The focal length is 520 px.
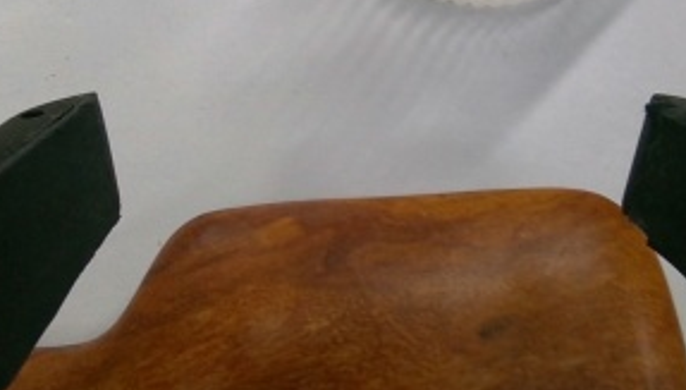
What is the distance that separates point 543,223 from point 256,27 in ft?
0.368

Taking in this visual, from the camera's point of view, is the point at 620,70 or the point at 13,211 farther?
the point at 620,70

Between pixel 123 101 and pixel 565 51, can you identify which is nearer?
pixel 123 101

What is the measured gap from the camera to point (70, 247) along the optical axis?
0.077 metres

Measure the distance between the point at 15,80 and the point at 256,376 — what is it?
0.398ft

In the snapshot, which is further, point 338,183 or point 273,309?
point 338,183

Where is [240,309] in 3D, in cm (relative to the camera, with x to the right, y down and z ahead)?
(-2.3, 2.6, 11.9)

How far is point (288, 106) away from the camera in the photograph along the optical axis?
0.560 ft

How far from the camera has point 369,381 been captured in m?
0.114

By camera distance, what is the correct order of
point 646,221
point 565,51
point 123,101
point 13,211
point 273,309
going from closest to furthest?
1. point 13,211
2. point 646,221
3. point 273,309
4. point 123,101
5. point 565,51

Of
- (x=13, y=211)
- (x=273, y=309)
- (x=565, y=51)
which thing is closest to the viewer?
(x=13, y=211)

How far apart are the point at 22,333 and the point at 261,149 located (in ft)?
0.345

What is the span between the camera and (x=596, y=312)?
0.116m

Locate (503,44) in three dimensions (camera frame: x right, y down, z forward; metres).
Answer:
(0.059, -0.055, 0.187)

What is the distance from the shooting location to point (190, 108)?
0.543ft

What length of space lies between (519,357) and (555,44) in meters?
0.126

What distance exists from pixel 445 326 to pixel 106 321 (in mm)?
97

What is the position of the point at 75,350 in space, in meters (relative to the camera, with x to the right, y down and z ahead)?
(-0.064, 0.037, 0.126)

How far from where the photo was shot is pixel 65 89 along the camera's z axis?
16.1 cm

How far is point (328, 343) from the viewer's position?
4.57 inches

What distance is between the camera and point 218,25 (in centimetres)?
17.2

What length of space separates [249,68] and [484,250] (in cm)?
9.8

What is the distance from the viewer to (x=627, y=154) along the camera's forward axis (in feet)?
0.613
